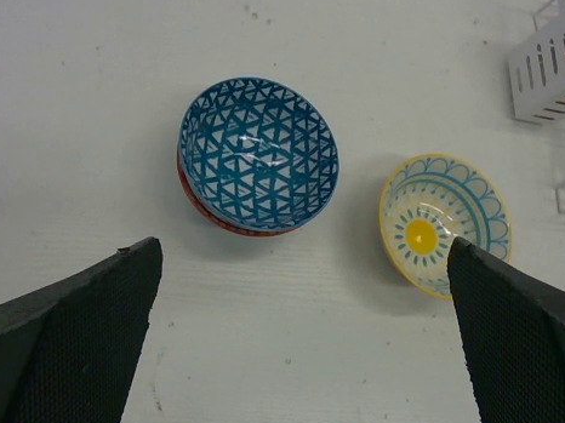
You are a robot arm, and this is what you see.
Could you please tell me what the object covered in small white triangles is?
It is a bowl.
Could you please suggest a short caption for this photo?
Patterned bowls on a pale surface
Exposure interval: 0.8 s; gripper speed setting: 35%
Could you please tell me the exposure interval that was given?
The exposure interval given is 0.8 s.
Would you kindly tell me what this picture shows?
Seen from above, patterned bowls rest on a pale surface, with dark gripper fingers at the lower corners and part of a white slotted object at the upper right.
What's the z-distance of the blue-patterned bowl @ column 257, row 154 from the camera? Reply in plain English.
Somewhere near 385 mm.
